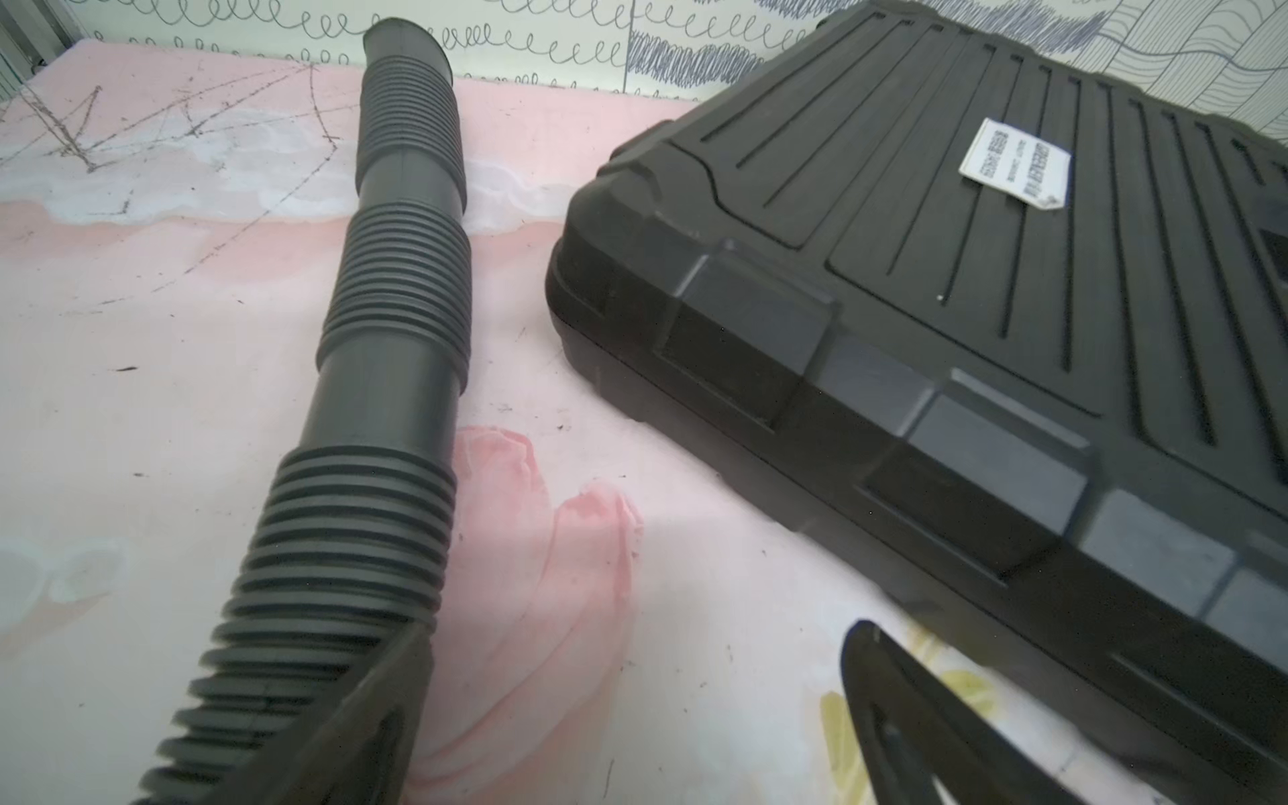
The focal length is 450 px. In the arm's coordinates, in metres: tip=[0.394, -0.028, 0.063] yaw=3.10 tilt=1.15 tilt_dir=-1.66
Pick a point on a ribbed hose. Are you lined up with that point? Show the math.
Ribbed hose: at (346, 557)
Where the gripper would land if lowered straight down: (617, 685)
Gap right in the image ≈ -0.067 m
Gap up in the image ≈ 0.017 m
Image right, in the arm's axes = (cos(yaw), sin(yaw)) = (cos(3.10), sin(3.10)) = (-0.999, 0.042)
Image up, in the arm's axes = (-sin(yaw), cos(yaw)) = (-0.042, -0.999)
Move = gap right · image right + gap up · image up = -0.067 · (-0.999, 0.042) + 0.017 · (-0.042, -0.999) = (0.066, -0.020) m
New position = tip + move = (0.394, -0.028) + (0.066, -0.020) = (0.460, -0.048) m
Length of the move = √(0.066² + (-0.020)²) = 0.069 m
Lined up (within 0.02 m)? 0.069 ≥ 0.02, so no
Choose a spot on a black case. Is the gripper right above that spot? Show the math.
Black case: at (981, 384)
Where the gripper would land if lowered straight down: (617, 685)
Gap right in the image ≈ 0.084 m
Gap up in the image ≈ 0.052 m
Image right, in the arm's axes = (cos(yaw), sin(yaw)) = (cos(3.10), sin(3.10)) = (-0.999, 0.042)
Image up, in the arm's axes = (-sin(yaw), cos(yaw)) = (-0.042, -0.999)
Move = gap right · image right + gap up · image up = 0.084 · (-0.999, 0.042) + 0.052 · (-0.042, -0.999) = (-0.086, -0.048) m
New position = tip + move = (0.394, -0.028) + (-0.086, -0.048) = (0.308, -0.076) m
Length of the move = √((-0.086)² + (-0.048)²) = 0.098 m
Lined up (within 0.02 m)? 0.098 ≥ 0.02, so no
